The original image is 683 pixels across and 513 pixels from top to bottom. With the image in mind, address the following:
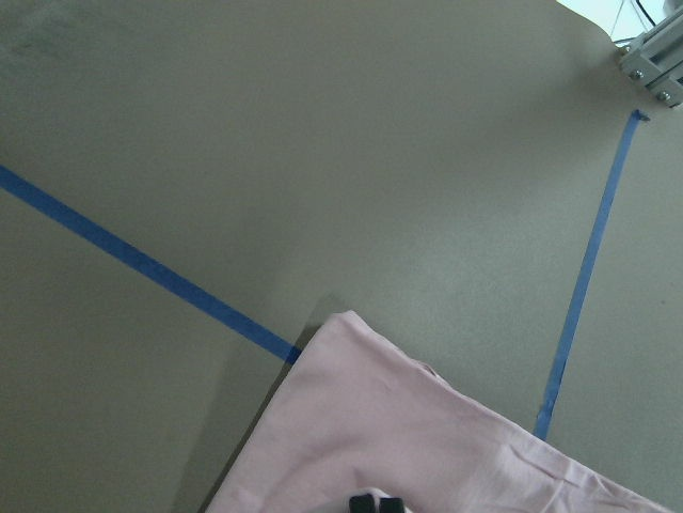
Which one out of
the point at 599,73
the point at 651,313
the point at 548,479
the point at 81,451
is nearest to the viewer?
the point at 81,451

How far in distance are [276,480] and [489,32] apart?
1.243 ft

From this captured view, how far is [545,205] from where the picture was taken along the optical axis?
14.99 inches

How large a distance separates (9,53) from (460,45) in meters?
0.32

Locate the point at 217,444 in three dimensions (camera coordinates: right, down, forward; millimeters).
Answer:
(-65, 96, 259)

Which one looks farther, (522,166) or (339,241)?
(522,166)

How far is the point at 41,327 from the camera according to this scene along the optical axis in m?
0.25

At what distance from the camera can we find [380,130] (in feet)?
1.15

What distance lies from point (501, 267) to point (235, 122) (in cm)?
20.6

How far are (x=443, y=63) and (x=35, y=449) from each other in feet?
1.20

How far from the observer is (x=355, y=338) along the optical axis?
299 mm

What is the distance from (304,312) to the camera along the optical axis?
29.4cm

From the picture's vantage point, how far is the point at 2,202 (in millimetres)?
260

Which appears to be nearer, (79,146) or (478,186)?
(79,146)

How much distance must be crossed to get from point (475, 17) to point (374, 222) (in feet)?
0.72

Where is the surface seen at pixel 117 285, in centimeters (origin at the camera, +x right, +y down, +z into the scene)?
(-12.0, 1.4, 26.6)

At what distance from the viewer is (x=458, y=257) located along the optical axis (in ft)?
1.12

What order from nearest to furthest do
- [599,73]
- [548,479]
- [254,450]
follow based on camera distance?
[254,450]
[548,479]
[599,73]

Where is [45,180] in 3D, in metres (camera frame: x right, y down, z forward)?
(-0.162, -0.043, 0.271)

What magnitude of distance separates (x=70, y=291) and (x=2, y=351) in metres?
0.04

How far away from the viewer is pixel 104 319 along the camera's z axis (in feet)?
0.85

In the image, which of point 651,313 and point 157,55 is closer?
point 157,55

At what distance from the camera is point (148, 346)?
10.30 inches
